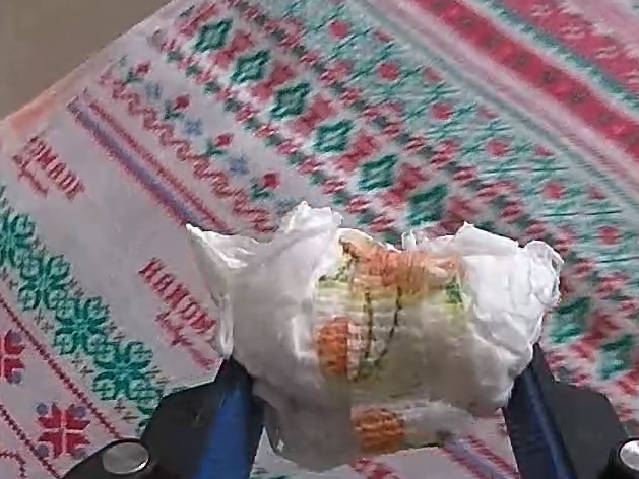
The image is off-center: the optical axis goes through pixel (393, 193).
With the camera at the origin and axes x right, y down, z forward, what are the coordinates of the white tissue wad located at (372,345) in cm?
(-0.2, 2.6, 10.1)
